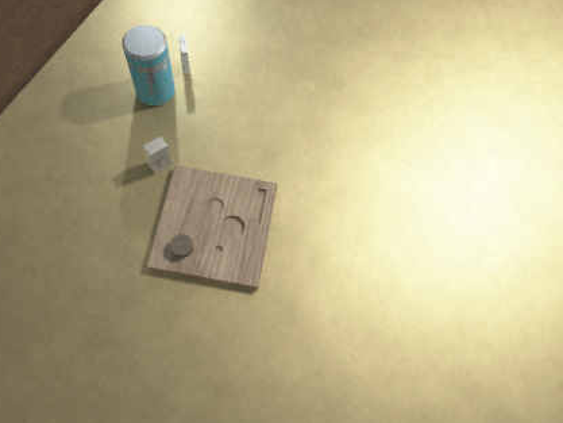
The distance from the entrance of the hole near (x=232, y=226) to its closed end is 0.6 cm.
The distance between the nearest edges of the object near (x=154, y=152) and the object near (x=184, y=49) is 16.1 cm.
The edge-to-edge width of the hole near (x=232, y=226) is 3.6 cm.
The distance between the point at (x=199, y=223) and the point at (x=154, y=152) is 12.5 cm.
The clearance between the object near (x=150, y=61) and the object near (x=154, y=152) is 9.5 cm.
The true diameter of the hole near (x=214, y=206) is 2.8 cm.
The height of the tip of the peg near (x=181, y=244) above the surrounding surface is 1.3 cm.
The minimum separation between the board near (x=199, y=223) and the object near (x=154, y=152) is 0.9 cm.
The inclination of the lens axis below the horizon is 66 deg.
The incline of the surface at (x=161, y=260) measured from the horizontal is 0 deg.
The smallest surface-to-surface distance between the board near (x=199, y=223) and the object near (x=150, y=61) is 12.2 cm.
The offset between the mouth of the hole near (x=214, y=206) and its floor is 0.3 cm.
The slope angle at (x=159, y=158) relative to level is 89 deg.
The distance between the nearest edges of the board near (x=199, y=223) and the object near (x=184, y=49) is 18.3 cm.
